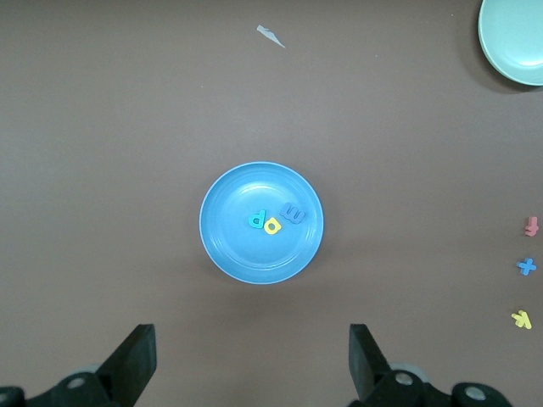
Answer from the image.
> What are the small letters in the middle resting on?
They are on a round blue plate.
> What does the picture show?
A robot gripper's two black fingers reach in over a grey-brown surface with a blue plate holding small colourful letters, a partly visible light turquoise dish, and a few more small colourful pieces at the right.
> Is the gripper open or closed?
The gripper is open.
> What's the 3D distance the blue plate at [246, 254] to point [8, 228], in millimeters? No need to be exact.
approximately 399 mm
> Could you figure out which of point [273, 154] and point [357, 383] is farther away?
point [273, 154]
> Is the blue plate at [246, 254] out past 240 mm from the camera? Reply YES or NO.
YES
